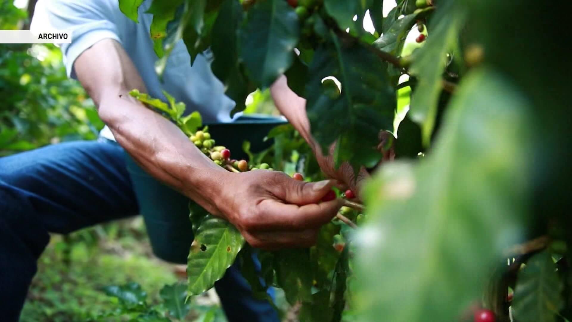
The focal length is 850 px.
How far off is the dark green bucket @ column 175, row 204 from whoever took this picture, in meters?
1.626 m
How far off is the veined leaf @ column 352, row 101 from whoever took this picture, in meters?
0.986 m
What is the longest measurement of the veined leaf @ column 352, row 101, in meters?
0.148 m
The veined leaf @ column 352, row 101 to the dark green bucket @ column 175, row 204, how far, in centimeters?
71.8 cm
